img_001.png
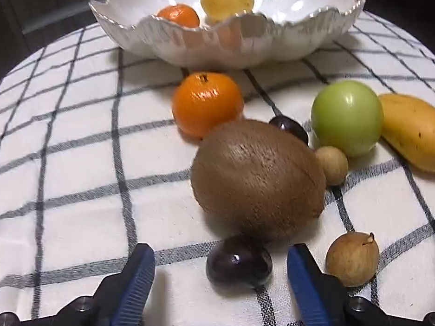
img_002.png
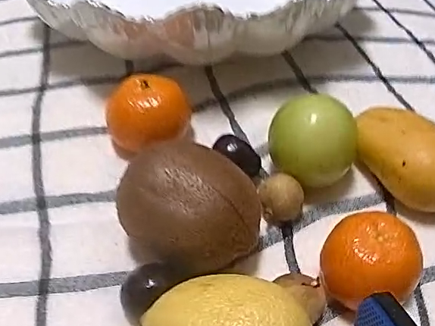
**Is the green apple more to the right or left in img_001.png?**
right

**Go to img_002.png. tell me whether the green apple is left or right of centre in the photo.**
right

